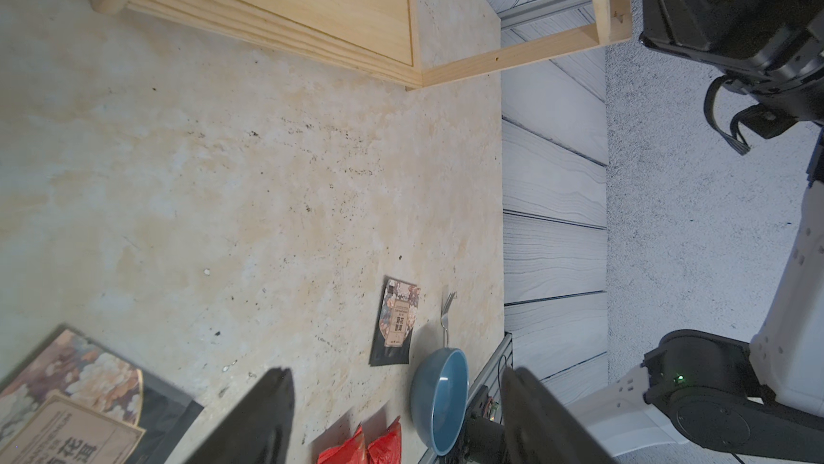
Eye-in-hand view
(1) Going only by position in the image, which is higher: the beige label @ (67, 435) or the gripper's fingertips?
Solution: The gripper's fingertips
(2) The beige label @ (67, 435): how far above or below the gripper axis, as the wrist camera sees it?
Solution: Down by 3.0 inches
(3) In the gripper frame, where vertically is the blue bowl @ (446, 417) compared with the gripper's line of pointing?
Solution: Down by 14.3 inches
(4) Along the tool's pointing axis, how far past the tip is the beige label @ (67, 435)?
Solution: About 1.0 inches
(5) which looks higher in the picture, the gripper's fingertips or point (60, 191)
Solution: Point (60, 191)
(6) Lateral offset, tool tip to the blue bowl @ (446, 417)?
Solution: Right by 3.1 inches
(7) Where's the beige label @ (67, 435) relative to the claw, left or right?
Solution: Left
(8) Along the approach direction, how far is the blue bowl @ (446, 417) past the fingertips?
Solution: About 7.9 inches
